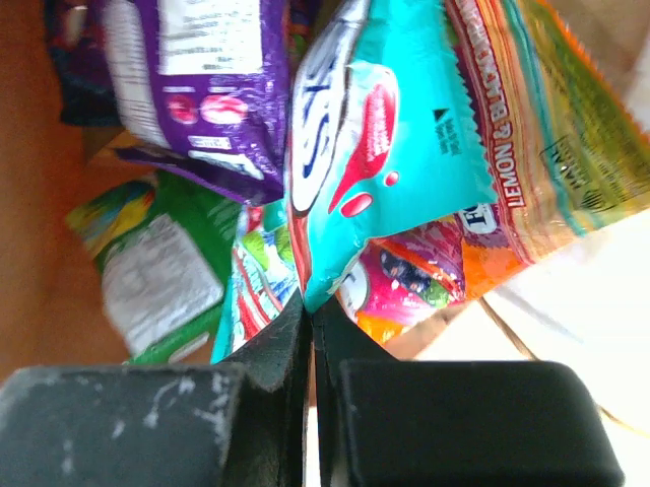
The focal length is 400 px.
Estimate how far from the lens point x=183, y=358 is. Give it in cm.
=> 21.6 centimetres
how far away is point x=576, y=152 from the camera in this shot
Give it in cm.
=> 9.9 centimetres
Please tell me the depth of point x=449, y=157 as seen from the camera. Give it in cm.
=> 9.6 centimetres
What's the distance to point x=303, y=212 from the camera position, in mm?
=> 117 millimetres
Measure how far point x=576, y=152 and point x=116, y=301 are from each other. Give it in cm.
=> 23.1 centimetres
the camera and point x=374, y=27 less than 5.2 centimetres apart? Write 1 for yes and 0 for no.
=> 0
